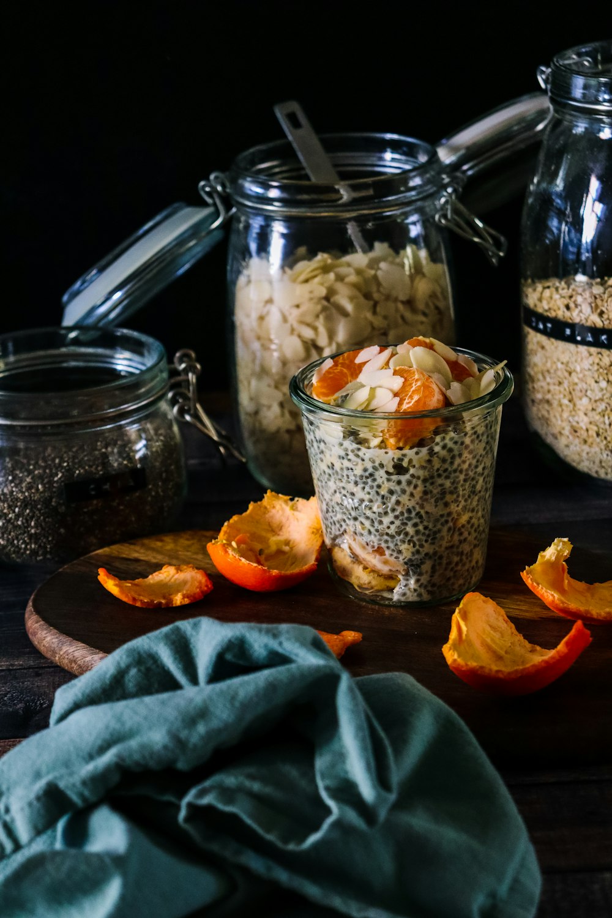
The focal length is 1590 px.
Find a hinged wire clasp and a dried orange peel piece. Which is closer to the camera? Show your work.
Hinged wire clasp: pixel (193, 405), depth ≈ 75.1 cm
Dried orange peel piece: pixel (505, 650), depth ≈ 60.0 cm
Depths: 60.0 < 75.1
Answer: dried orange peel piece
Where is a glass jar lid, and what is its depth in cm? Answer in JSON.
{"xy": [142, 265], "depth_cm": 73.8}
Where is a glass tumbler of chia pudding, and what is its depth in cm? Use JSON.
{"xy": [406, 471], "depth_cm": 61.5}
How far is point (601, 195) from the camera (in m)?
0.686
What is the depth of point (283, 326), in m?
0.713
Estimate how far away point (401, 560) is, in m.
0.633
